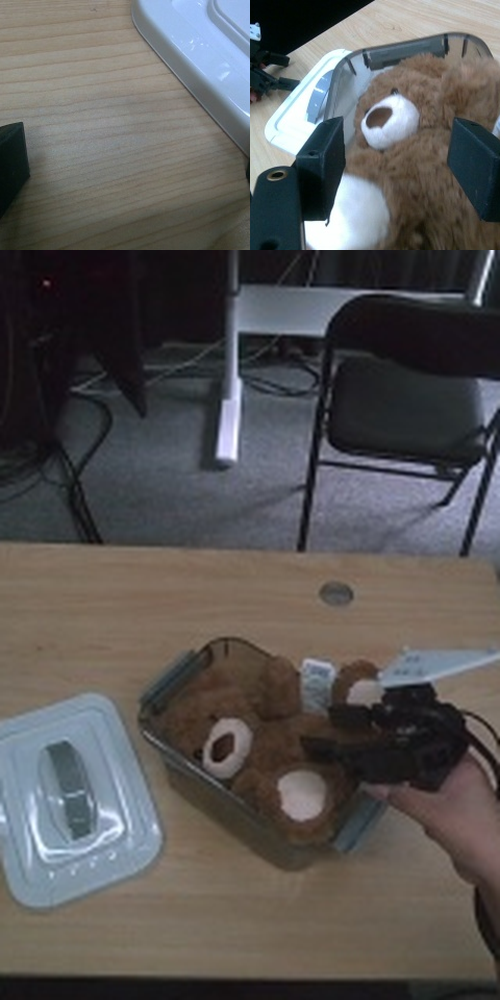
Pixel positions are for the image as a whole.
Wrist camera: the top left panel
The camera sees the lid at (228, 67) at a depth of 4.6 inches.
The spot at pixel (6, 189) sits 2.8 inches from the camera.
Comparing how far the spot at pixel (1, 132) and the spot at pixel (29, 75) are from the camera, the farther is the spot at pixel (29, 75).
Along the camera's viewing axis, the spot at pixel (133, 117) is 4.4 inches out.
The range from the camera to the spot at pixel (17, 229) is 3.5 inches.
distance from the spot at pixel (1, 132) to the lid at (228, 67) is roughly 4.3 inches
